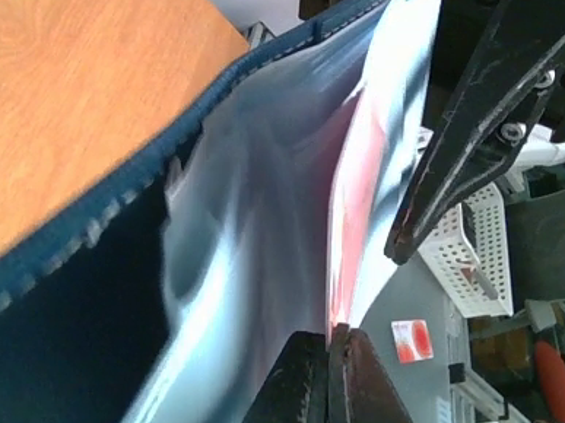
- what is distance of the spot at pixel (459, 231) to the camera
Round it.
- 0.84 meters, roughly.
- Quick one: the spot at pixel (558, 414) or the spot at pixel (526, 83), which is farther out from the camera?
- Looks like the spot at pixel (558, 414).
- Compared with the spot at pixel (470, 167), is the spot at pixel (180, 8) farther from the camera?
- yes
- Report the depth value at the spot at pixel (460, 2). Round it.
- Depth: 0.15 meters.
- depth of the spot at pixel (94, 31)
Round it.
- The camera is 0.52 meters from the spot at pixel (94, 31).
